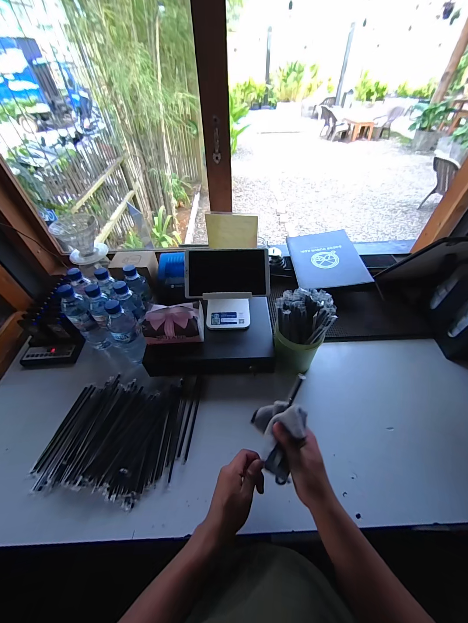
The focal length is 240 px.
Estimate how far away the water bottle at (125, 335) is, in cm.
60.1
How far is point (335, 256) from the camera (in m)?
0.853
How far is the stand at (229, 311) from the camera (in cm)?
63.6
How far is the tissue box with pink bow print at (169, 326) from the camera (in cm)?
59.5
